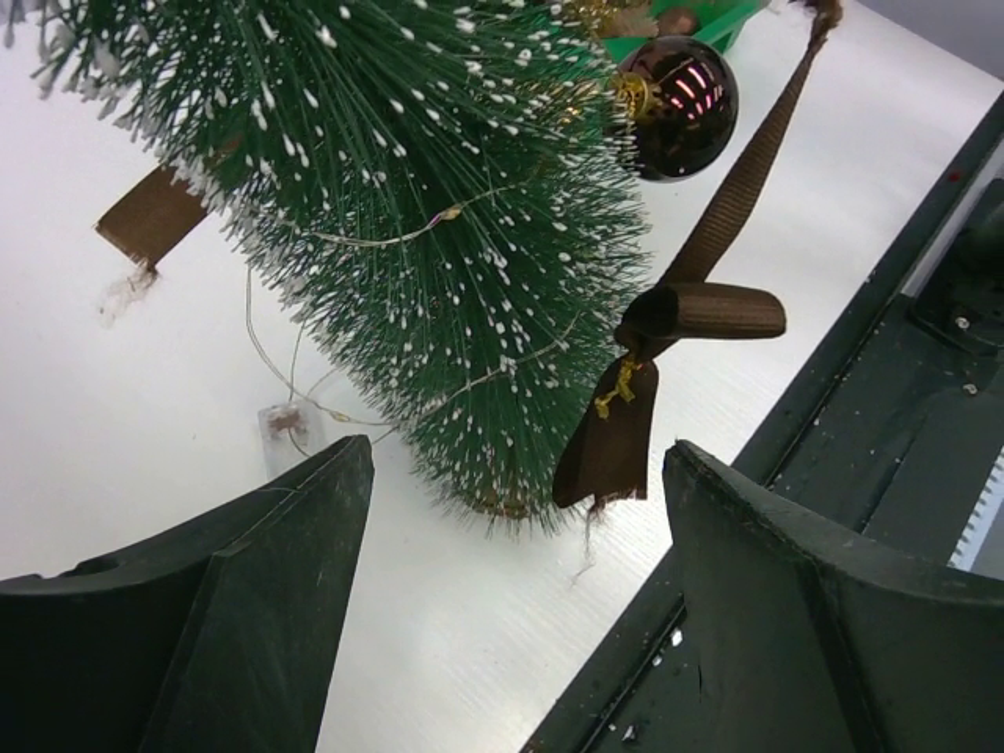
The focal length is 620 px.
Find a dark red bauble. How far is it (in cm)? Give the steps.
Pixel: (684, 126)
Edges: (671, 37), (693, 175)
Span in the image = √((693 − 671)² + (175 − 37)²) = 140 px
Real span ≈ 3.6 cm
Depth = focal length × real span ÷ span in the image = 620 × 3.6 ÷ 140 = 15.9 cm
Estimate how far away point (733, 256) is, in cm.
49.3
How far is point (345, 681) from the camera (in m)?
0.338
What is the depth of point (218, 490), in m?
0.378
